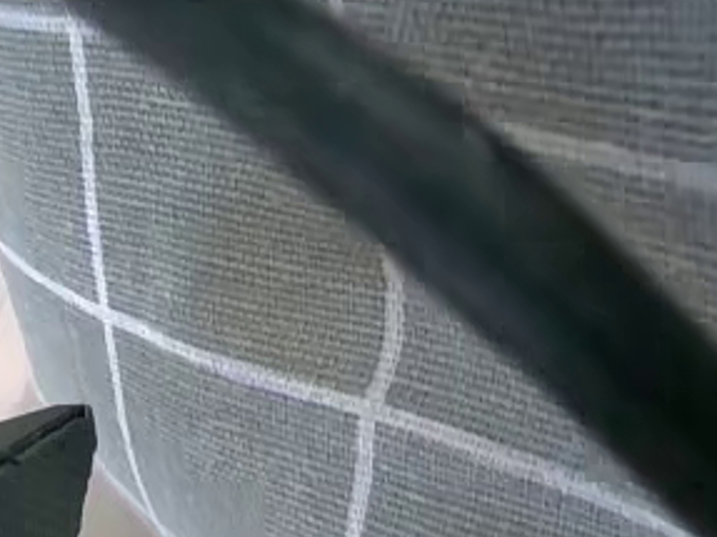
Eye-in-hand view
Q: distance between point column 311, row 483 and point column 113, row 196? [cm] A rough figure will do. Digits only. 4
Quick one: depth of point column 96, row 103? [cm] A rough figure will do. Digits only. 10
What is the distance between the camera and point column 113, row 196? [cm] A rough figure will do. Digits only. 11
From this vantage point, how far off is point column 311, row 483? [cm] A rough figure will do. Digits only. 10
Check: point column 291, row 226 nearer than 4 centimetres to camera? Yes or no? No
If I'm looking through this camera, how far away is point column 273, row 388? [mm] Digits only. 99
